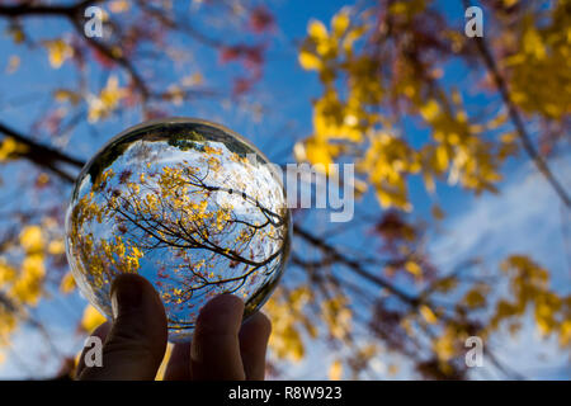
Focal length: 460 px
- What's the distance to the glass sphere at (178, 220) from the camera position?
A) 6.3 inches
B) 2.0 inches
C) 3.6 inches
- A) 6.3 inches
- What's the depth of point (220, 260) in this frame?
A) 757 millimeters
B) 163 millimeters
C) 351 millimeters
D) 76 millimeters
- B) 163 millimeters
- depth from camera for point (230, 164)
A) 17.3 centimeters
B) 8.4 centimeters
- A) 17.3 centimeters
